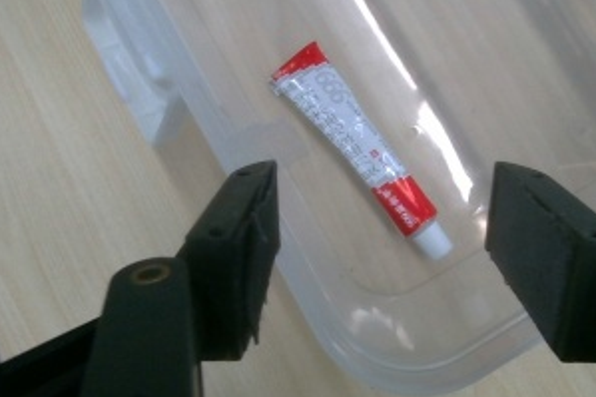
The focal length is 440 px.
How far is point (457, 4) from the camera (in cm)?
24.3
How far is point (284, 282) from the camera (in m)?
0.23
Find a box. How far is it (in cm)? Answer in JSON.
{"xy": [551, 48], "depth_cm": 24.1}
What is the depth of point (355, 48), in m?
0.24
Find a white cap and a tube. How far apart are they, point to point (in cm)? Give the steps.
White cap: at (431, 238), depth ~ 23.3 cm
Tube: at (307, 80), depth ~ 22.7 cm
Gap across the image ~ 10.6 cm
Depth gap = 23.3 - 22.7 = 0.6 cm
Distance = sqrt(gap across the image**2 + depth gap**2) = sqrt(10.6**2 + 0.6**2) = 10.6 cm
